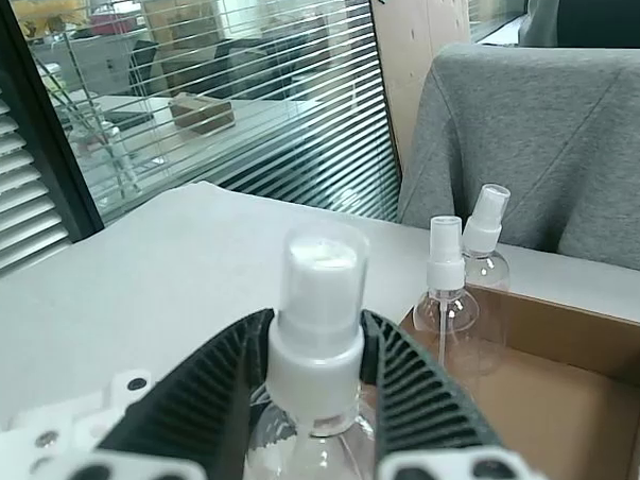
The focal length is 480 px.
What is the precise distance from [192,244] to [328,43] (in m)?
0.73

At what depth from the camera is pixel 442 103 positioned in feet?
1.71

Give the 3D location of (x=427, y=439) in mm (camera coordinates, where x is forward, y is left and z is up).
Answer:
(85, -19, -35)

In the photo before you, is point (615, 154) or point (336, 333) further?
point (615, 154)

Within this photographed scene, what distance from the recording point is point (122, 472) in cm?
7.3

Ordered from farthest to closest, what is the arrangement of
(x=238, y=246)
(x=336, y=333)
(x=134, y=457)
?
1. (x=238, y=246)
2. (x=336, y=333)
3. (x=134, y=457)

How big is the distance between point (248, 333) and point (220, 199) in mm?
647

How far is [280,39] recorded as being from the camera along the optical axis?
1036 millimetres

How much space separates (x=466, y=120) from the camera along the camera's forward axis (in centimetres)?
51.0

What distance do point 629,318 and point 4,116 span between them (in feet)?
2.47

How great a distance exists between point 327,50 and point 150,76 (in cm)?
48.8

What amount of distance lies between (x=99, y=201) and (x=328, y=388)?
2.518 ft

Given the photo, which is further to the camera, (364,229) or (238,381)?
(364,229)

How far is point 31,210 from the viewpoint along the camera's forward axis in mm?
678

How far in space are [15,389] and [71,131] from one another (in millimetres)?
434

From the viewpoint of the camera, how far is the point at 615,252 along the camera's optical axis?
1.519ft

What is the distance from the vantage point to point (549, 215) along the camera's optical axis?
50.3 centimetres

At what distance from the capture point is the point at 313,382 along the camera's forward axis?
119 millimetres

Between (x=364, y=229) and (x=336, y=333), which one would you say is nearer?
(x=336, y=333)

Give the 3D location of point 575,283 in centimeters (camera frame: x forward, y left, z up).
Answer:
(45.5, -23.8, -4.0)

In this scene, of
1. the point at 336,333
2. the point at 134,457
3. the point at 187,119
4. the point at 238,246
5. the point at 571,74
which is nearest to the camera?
the point at 134,457

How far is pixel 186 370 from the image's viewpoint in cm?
10.2

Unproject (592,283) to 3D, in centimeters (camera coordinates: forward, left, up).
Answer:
(45.1, -25.2, -4.0)
